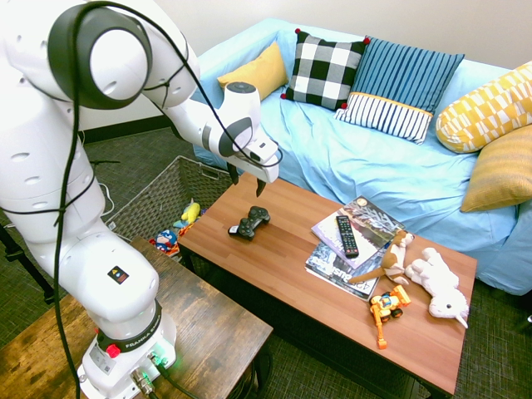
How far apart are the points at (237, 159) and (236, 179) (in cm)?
10.9
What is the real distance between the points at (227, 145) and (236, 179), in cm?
29.4
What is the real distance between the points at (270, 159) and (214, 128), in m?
0.194
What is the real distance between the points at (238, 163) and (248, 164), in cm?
4.1
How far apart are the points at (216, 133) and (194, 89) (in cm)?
18.0
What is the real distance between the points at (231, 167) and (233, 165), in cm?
1.7
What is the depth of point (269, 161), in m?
0.882
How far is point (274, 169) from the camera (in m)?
0.902
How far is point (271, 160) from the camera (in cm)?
88.6
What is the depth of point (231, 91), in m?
0.765
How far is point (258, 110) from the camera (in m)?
0.810
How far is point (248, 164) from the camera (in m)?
0.929
